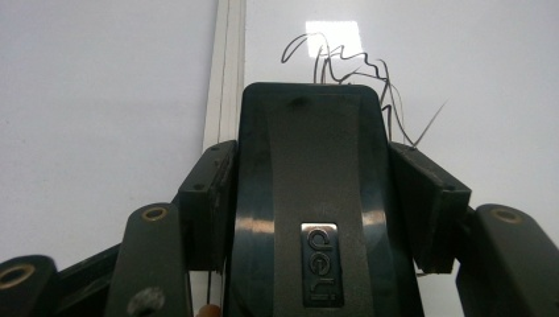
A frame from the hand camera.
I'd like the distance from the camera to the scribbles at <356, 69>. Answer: 6.2 in
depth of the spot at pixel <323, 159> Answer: 3.5 in
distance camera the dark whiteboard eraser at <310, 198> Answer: 3.2 in
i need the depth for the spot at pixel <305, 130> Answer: 3.7 in
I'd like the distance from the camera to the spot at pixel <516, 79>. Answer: 6.2 in
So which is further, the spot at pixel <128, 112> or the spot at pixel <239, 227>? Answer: the spot at pixel <128, 112>
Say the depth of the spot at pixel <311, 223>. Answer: 3.1 in
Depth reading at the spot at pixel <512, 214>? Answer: 2.5 in
